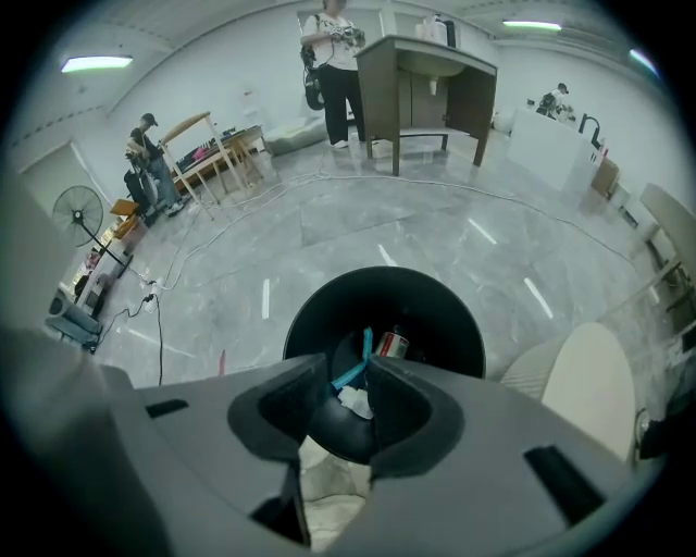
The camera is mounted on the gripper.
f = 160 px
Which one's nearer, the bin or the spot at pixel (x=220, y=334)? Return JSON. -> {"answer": "bin"}
